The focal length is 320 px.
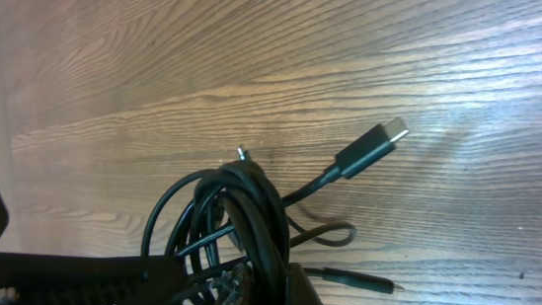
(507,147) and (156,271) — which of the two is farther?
(507,147)

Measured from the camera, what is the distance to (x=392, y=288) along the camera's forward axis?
263mm

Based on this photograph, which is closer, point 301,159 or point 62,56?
point 301,159

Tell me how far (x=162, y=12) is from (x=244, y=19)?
14.5cm

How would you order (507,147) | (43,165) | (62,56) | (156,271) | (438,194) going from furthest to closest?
(43,165) → (62,56) → (438,194) → (507,147) → (156,271)

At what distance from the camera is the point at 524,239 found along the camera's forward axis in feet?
0.704

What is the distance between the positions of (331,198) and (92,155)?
45.0cm

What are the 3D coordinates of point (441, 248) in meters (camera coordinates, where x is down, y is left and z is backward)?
(0.076, -0.135, -0.246)

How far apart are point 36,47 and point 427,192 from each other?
2.557ft

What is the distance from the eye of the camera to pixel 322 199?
30.4 cm

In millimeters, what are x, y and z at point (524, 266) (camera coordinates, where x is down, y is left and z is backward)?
(80, -178, -215)

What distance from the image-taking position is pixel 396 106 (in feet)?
0.854

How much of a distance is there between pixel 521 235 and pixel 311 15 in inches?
9.69

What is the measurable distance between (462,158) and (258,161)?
7.60 inches

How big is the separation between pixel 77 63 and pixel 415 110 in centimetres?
56.8

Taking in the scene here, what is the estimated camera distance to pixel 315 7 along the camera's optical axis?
0.298 m

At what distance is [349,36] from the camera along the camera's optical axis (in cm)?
28.0

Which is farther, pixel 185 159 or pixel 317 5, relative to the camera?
pixel 185 159

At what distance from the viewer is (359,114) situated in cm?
27.9

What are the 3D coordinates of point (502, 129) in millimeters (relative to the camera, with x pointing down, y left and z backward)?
(-16, -163, -220)

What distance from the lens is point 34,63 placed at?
68.3 centimetres

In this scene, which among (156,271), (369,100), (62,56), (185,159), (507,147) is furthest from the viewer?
(62,56)

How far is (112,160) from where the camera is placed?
521 mm
